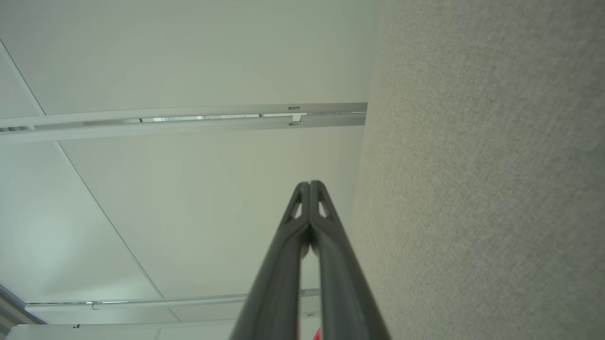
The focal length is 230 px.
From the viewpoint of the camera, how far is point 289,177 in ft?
2.649

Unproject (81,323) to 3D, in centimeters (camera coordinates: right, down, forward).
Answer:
(-124.1, 86.7, 122.9)

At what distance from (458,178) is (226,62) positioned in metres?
0.603

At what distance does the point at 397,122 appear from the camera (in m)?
0.267

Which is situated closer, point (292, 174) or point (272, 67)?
point (272, 67)

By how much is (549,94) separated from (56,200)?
3.951 ft

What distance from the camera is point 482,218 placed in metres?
0.155

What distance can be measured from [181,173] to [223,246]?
394 millimetres

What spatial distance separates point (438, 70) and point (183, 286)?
1.356 m

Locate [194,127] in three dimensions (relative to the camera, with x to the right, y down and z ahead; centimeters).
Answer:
(-31.9, -12.4, 68.5)

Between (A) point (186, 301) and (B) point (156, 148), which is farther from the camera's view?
(A) point (186, 301)

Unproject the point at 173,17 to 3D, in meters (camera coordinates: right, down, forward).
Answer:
(-0.304, -0.360, 0.537)

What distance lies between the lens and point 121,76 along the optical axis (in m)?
0.603

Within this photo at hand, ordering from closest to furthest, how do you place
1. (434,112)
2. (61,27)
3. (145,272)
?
1. (434,112)
2. (61,27)
3. (145,272)

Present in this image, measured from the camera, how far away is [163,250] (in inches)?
38.47

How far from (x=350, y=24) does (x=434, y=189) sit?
1.696ft

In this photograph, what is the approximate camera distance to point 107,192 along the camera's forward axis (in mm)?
791

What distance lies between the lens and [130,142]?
0.700 metres

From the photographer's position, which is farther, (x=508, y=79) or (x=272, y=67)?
(x=272, y=67)

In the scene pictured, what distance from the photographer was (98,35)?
0.545 meters

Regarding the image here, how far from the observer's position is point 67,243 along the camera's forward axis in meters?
0.891

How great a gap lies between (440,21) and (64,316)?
195.6 cm

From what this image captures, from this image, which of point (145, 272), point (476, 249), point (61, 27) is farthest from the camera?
point (145, 272)
